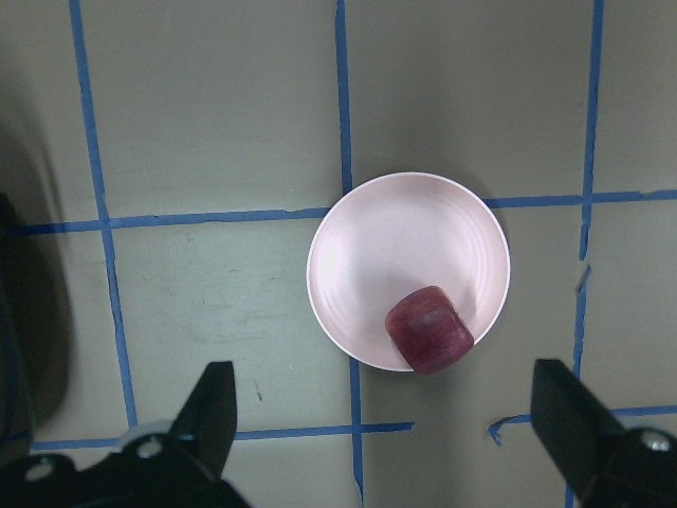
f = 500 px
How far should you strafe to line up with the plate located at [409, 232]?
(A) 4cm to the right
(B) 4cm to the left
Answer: (A) 4cm to the right
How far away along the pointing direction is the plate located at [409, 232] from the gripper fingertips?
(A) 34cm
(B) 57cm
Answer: (A) 34cm
